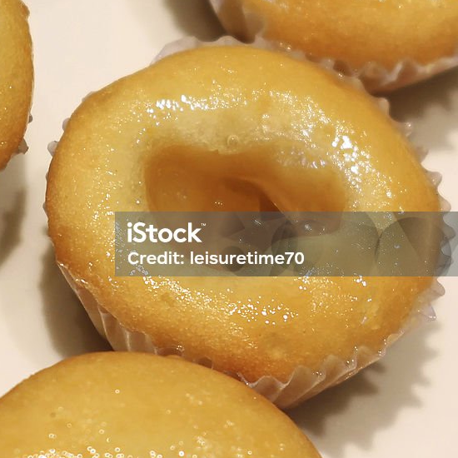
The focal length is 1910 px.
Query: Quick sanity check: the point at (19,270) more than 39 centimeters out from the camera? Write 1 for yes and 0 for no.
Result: 0
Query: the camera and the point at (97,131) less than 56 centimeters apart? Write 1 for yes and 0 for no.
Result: 1
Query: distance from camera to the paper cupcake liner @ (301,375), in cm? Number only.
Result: 23.0
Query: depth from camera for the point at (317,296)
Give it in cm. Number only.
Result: 23.0
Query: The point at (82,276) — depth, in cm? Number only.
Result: 23.2
